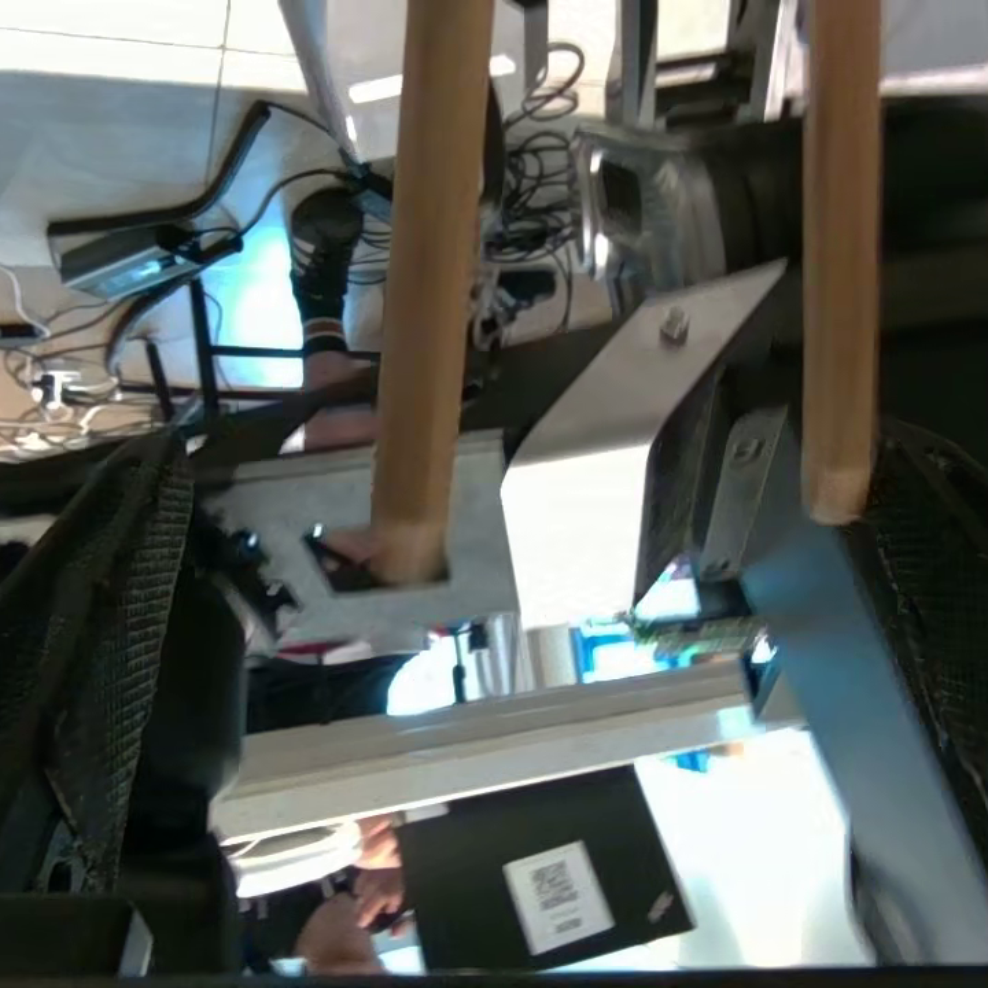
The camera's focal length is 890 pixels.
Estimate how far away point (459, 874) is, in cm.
100.7
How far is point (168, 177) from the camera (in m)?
1.239
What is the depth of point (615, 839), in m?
1.012
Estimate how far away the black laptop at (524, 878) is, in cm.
101.9
